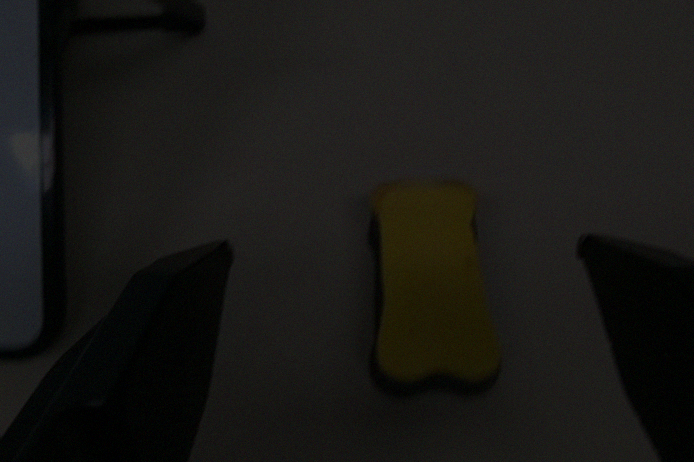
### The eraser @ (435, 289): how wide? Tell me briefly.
It measures about 0.034 meters.

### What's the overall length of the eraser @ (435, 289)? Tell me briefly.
Somewhere around 0.069 meters.

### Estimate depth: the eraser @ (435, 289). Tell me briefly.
The depth is 0.163 meters.

